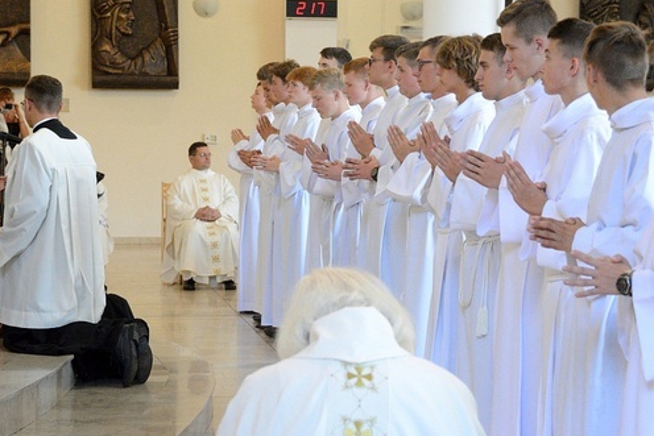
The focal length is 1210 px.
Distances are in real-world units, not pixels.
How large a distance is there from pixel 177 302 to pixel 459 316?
6.15m

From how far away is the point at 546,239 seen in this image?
3796mm

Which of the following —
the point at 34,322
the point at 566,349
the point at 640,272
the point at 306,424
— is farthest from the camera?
the point at 34,322

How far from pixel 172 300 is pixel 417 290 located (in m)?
5.09

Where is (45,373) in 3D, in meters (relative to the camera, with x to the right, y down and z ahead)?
(-1.40, 0.77, 6.03)

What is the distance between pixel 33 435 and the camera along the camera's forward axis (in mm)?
5599

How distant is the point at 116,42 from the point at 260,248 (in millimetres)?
6896

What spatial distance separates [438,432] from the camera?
8.18ft

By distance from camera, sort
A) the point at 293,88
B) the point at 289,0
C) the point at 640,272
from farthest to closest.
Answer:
the point at 289,0 → the point at 293,88 → the point at 640,272

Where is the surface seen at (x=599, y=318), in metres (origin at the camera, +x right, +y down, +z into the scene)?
(0.85, 0.31, 3.75)

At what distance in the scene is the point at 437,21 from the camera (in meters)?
7.08

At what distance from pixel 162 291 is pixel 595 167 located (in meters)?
8.15

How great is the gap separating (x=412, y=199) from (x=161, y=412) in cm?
167

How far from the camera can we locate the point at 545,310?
4.20m

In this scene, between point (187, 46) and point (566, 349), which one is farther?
point (187, 46)

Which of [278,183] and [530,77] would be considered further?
[278,183]

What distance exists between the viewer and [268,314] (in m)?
9.43

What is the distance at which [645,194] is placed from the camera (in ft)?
11.9

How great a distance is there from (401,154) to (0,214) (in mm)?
4300

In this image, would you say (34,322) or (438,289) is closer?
(438,289)

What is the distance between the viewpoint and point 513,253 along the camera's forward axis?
4.64 meters

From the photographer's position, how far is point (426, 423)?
98.3 inches

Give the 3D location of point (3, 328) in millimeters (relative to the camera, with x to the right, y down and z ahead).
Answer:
(-1858, 636, 6961)
